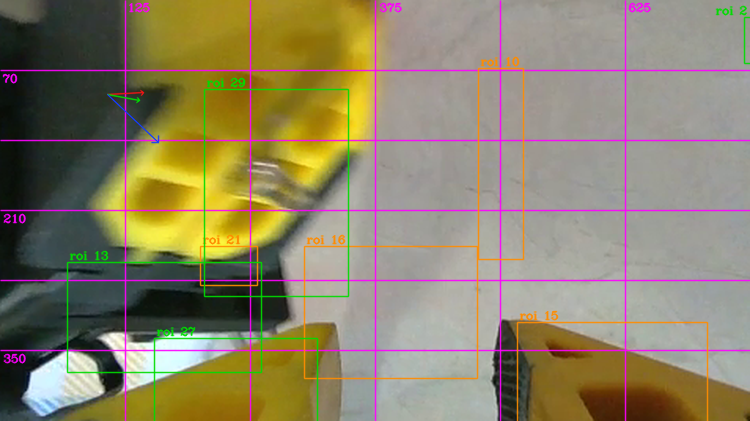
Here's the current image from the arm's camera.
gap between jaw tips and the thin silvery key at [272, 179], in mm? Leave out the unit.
43
